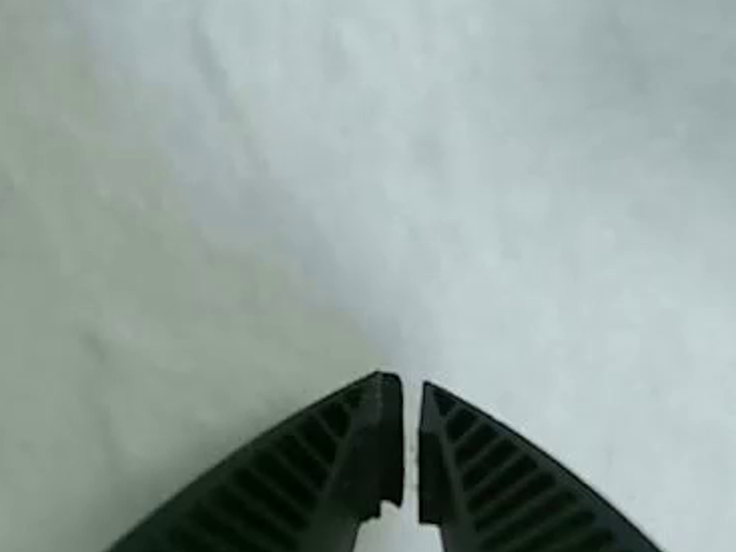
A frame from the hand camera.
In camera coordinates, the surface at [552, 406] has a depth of 13.5 cm.
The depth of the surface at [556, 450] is 13.5 cm.
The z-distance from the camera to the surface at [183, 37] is 13.9 cm.
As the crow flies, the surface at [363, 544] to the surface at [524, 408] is 3.1 cm.
